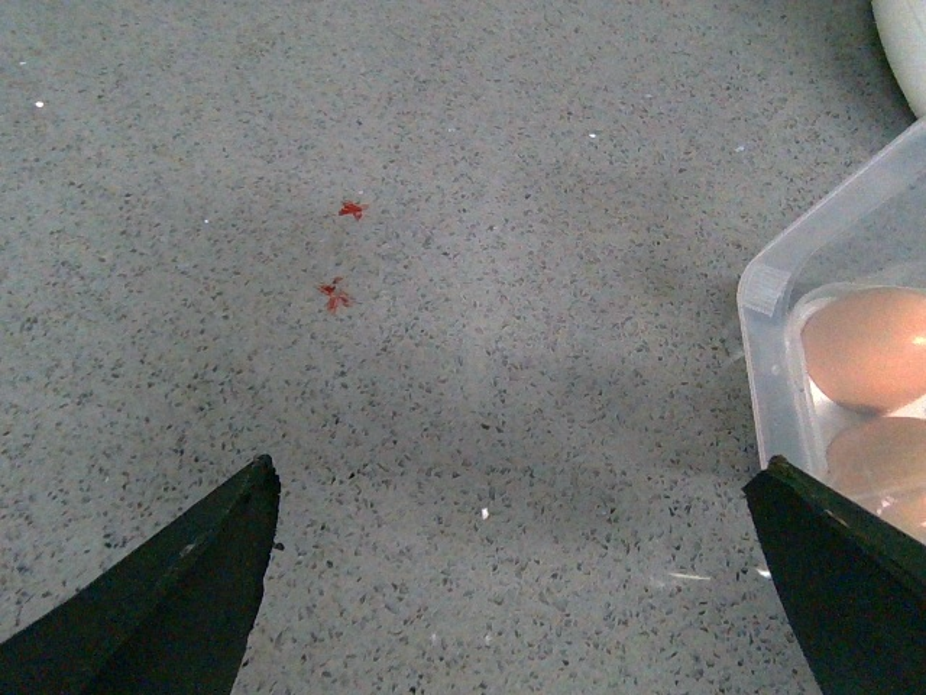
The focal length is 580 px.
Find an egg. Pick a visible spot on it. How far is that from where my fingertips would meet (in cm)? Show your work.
Where the fingertips would meet: at (512, 477), depth ≈ 10.2 cm
Egg: at (863, 340), depth ≈ 18.3 cm
Forward = object depth − fingertip depth = 18.3 − 10.2 = 8.1 cm
Right of the fingertips ≈ 11.9 cm
Down from the fingertips ≈ -2.6 cm
Total distance = √(forward² + right² + down²) = √(8.1² + 11.9² + (-2.6)²) = 14.6 cm
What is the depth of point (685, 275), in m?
0.257
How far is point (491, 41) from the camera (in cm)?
32.7
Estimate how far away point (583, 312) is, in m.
0.247
